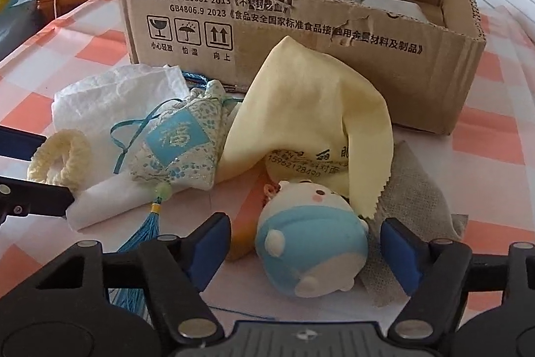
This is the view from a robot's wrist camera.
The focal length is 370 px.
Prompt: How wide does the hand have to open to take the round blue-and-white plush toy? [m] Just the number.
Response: 0.042

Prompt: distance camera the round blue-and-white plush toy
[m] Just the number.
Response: 0.127

